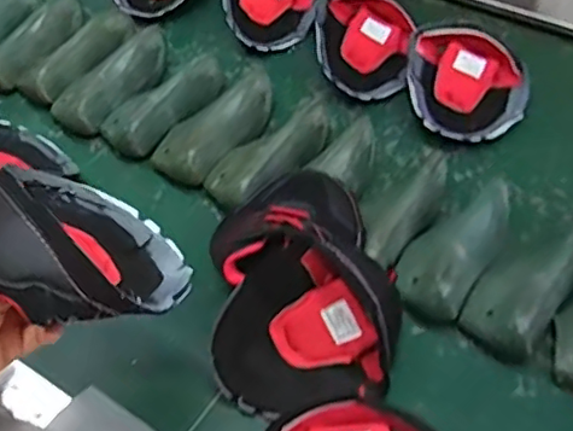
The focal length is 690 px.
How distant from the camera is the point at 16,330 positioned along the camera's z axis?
473 millimetres

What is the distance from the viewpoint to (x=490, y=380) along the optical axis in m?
0.651

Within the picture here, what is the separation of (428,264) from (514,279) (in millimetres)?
79

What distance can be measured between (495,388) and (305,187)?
261 mm

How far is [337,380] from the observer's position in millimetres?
620

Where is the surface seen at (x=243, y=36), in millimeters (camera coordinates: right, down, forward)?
(-61, -246, 963)

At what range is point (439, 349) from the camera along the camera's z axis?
0.664m

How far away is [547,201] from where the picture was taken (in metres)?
0.803

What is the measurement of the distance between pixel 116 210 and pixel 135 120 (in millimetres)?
268

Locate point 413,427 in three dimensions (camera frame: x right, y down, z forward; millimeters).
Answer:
(98, 167, 547)

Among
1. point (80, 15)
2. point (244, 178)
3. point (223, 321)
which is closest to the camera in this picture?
point (223, 321)

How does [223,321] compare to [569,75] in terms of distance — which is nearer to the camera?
[223,321]

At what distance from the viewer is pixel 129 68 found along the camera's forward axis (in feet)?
2.824

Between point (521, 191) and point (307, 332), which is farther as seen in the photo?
point (521, 191)

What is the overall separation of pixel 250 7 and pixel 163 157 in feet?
1.013

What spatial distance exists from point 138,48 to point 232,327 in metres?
0.428

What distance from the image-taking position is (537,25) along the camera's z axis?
1031 mm

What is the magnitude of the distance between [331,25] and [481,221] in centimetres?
36.8

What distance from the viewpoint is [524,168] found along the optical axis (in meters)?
0.840

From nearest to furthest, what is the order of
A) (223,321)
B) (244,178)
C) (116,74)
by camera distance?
1. (223,321)
2. (244,178)
3. (116,74)

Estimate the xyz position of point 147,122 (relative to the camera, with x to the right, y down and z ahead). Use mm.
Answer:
(-163, -109, 804)

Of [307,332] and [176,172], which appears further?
[176,172]

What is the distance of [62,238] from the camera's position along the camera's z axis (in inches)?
19.38
